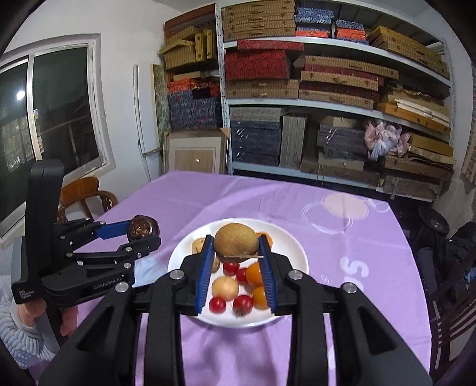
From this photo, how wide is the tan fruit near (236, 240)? approximately 0.028 metres
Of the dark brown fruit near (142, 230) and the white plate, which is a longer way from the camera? the white plate
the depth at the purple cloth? approximately 0.387 metres
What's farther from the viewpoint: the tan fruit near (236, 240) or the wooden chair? the wooden chair
